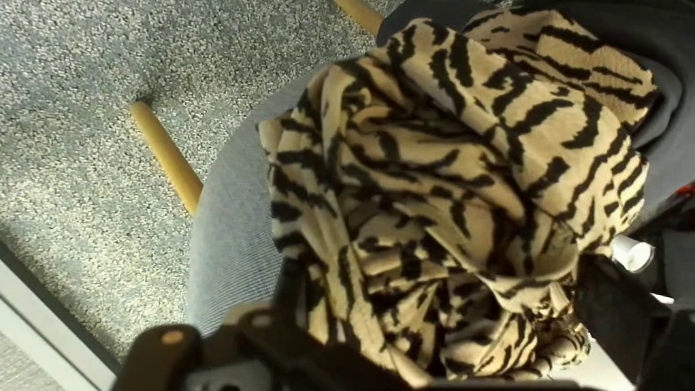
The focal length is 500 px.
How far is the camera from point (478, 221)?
147mm

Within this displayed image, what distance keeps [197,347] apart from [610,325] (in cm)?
11.1

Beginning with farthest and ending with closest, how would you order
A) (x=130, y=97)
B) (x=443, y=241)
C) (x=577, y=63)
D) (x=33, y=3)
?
(x=130, y=97), (x=33, y=3), (x=577, y=63), (x=443, y=241)

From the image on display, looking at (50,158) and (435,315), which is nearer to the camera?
(435,315)

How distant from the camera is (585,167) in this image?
0.149 m

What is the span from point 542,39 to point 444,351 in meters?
0.131

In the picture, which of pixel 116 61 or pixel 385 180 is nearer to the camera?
pixel 385 180

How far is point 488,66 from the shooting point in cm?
15.5

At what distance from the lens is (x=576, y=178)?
0.482 ft

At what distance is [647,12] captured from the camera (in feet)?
0.812

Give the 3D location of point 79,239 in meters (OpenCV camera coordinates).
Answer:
(-0.497, 0.082, 0.931)

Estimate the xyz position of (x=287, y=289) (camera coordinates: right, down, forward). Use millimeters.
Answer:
(-16, 25, 132)

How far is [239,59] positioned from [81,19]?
0.252 m

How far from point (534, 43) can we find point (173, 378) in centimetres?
18.6

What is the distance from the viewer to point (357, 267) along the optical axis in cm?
14.3

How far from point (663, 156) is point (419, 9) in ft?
0.531

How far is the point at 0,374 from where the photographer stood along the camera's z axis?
0.980 m

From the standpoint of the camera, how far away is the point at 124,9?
0.803 m

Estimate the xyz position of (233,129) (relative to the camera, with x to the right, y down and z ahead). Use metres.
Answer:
(-0.216, -0.124, 0.946)

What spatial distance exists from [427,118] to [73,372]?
1.131m

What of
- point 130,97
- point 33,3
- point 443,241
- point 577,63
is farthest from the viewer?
point 130,97

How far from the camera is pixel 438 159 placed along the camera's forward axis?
5.81 inches

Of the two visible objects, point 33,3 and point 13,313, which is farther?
point 13,313
